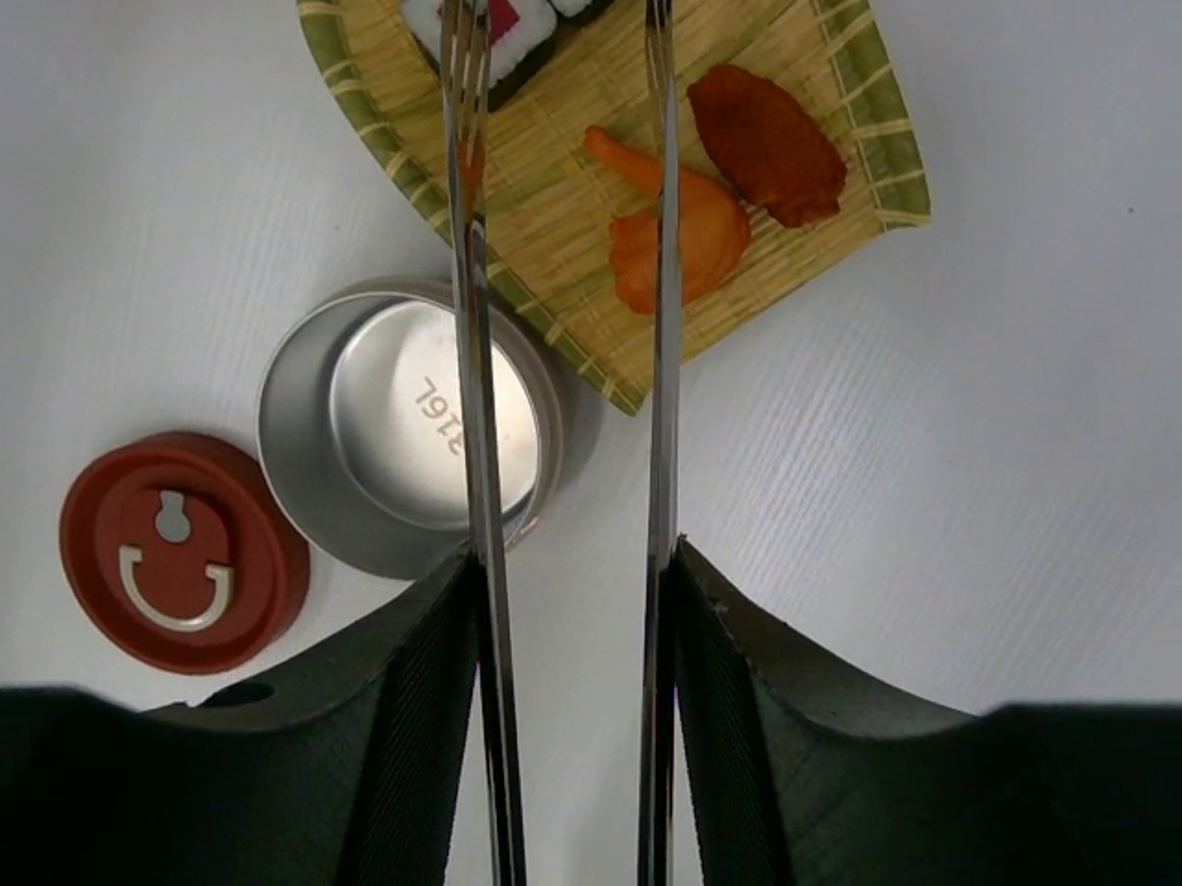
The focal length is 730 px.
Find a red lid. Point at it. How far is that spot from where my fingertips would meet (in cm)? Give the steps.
Where the fingertips would meet: pixel (572, 547), depth ≈ 14.9 cm
Red lid: pixel (181, 554), depth ≈ 33.1 cm
Ahead = object depth - fingertip depth = 33.1 - 14.9 = 18.2 cm
Right of the fingertips ≈ -18.5 cm
Down from the fingertips ≈ 2.9 cm
Distance = sqrt(ahead^2 + right^2 + down^2) = sqrt(18.2^2 + (-18.5)^2 + 2.9^2) = 26.1 cm
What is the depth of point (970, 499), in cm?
29.2
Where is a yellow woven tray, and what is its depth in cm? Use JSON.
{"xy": [551, 202], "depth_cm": 27.2}
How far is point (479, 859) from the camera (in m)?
0.37
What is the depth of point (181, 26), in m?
0.29
